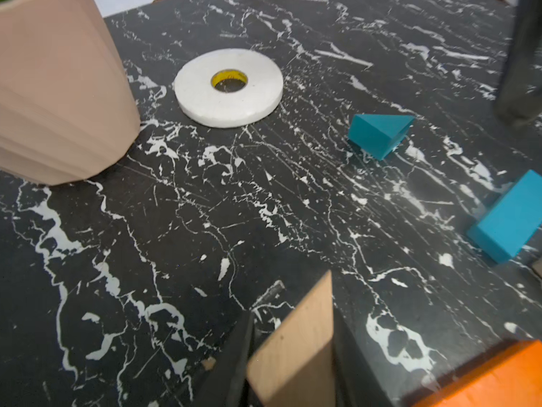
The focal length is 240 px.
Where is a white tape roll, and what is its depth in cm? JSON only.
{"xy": [218, 109], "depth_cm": 24.4}
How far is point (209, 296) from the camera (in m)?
0.16
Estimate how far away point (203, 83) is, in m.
0.26
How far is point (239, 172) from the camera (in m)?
0.22
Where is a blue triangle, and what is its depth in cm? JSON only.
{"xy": [390, 124], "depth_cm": 21.3}
